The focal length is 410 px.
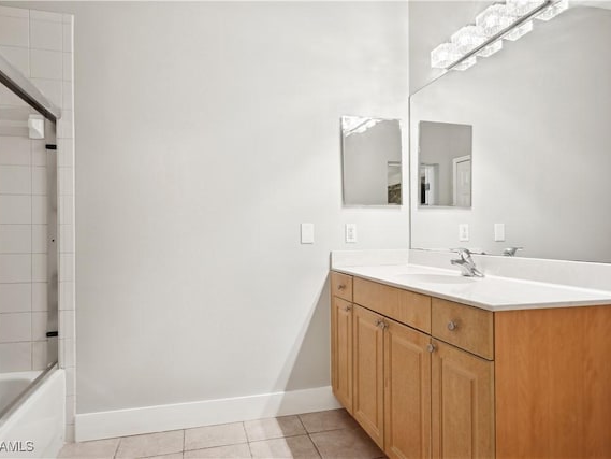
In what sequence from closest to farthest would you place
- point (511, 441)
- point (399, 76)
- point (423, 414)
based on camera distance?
point (511, 441), point (423, 414), point (399, 76)

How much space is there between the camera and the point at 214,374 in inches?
91.9

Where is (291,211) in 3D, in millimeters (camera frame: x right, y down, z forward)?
(-84, -109, 2451)

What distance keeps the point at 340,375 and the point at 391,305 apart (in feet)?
2.60

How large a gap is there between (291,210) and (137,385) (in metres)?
1.29

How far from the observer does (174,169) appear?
2274 mm

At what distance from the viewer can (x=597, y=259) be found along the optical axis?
4.73 ft

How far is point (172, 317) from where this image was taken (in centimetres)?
228

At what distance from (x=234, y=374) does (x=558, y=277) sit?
1.72 m

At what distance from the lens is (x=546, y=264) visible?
1.63 m

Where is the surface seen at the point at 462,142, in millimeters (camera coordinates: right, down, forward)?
(824, -457, 2166)

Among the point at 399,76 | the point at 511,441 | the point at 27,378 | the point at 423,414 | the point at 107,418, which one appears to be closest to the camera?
the point at 511,441

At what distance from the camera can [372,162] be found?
2.56 metres

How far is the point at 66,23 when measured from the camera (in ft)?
7.00

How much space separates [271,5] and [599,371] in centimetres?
237

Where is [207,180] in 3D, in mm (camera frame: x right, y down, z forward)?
(-554, -280, 2323)

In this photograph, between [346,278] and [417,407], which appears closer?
[417,407]

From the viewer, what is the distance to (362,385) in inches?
80.7

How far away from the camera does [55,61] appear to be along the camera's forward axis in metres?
2.13

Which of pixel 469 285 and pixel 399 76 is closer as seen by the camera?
pixel 469 285

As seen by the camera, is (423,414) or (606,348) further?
(423,414)

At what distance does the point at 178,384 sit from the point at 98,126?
1.47 metres

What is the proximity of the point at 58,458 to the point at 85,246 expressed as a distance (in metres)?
1.02
